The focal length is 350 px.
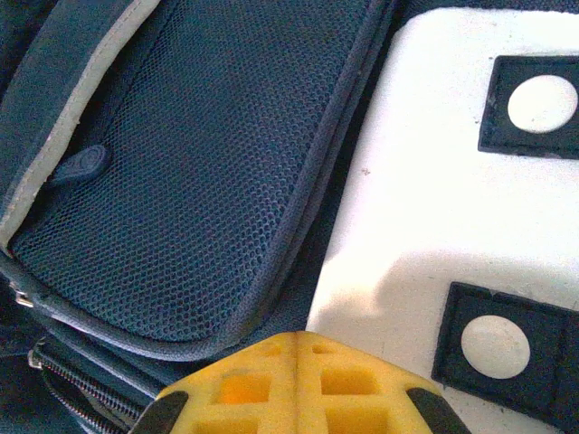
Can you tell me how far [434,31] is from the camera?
4.19 inches

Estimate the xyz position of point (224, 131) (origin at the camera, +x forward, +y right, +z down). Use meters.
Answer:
(0.118, -0.022, -0.028)

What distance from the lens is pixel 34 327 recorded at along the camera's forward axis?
13.1 centimetres

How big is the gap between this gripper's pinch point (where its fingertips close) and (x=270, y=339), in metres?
0.01

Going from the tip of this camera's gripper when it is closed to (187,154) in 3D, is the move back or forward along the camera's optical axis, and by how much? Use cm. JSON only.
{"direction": "forward", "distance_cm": 2.9}

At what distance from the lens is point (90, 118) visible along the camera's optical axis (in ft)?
0.48

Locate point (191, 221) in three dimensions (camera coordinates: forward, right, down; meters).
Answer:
(0.112, -0.032, 0.002)

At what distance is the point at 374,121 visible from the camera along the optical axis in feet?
0.35

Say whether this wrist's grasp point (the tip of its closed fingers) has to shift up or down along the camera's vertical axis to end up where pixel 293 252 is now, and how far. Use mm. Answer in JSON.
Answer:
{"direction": "up", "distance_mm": 25}

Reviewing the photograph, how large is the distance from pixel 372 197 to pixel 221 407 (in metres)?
0.07

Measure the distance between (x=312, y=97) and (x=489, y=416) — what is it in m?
0.09

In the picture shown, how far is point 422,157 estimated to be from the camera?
0.10 meters

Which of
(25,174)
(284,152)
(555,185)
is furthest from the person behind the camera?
(25,174)

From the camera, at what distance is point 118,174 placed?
5.14 inches

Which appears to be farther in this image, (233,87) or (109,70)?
(109,70)

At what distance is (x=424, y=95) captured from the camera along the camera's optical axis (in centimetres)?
10.3

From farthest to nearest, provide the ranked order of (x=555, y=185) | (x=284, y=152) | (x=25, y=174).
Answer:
(x=25, y=174) → (x=284, y=152) → (x=555, y=185)

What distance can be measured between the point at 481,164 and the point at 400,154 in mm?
21

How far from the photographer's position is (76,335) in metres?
0.12

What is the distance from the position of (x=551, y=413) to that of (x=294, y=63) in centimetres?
11.4

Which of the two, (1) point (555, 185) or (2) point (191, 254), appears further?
(2) point (191, 254)

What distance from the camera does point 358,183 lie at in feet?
0.34

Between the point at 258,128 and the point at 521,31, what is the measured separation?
79 millimetres

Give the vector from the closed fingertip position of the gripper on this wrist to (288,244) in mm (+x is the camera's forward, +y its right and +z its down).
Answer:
(6, -2, -28)

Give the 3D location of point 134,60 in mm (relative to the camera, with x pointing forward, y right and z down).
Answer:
(149, -67, -67)

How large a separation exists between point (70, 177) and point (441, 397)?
13.9 cm

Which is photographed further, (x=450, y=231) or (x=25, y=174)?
(x=25, y=174)
